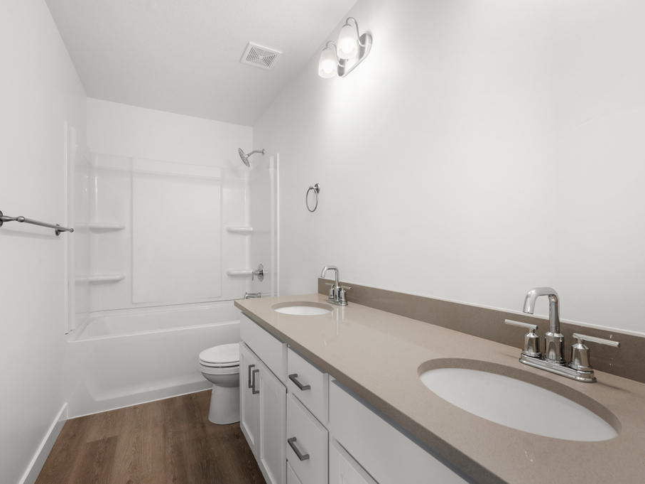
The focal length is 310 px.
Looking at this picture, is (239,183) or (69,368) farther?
(239,183)

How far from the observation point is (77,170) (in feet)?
7.22

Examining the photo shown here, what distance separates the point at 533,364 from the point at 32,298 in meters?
2.08

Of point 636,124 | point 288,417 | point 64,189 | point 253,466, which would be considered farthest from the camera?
point 64,189

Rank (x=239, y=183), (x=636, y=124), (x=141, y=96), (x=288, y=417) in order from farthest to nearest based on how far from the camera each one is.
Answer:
1. (x=239, y=183)
2. (x=141, y=96)
3. (x=288, y=417)
4. (x=636, y=124)

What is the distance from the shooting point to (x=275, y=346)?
4.05ft

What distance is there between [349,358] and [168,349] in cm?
203

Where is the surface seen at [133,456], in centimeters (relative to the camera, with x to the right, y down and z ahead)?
(-103, 116, 166)

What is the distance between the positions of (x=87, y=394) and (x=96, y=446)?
19.4 inches

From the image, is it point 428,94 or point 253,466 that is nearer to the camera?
point 428,94

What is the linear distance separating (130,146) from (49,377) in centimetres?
202

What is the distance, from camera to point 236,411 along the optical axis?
6.67 feet

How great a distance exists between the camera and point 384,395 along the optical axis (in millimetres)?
639

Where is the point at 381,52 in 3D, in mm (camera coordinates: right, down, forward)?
(285, -921, 1524)

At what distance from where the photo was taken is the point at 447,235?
1201 millimetres

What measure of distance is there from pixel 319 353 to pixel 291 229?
1.65 metres

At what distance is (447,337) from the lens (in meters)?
1.05

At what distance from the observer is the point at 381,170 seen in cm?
153

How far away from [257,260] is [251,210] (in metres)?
0.58

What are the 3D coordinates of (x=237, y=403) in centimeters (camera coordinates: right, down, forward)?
(-56, 106, 205)

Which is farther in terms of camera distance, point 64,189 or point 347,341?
point 64,189

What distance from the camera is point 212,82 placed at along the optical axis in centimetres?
248

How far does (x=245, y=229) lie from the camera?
3.33 metres
